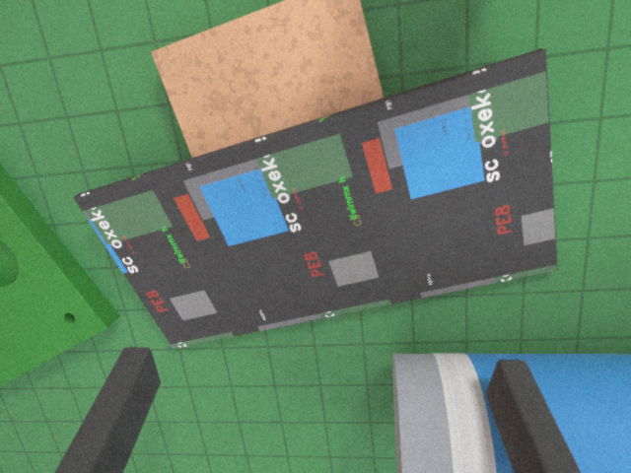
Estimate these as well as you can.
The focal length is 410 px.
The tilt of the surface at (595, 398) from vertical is 19 deg.
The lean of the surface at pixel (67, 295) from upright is 90 deg.
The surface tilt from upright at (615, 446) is 40 deg.
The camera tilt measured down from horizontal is 69 deg.
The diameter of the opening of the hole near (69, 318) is 5 mm.
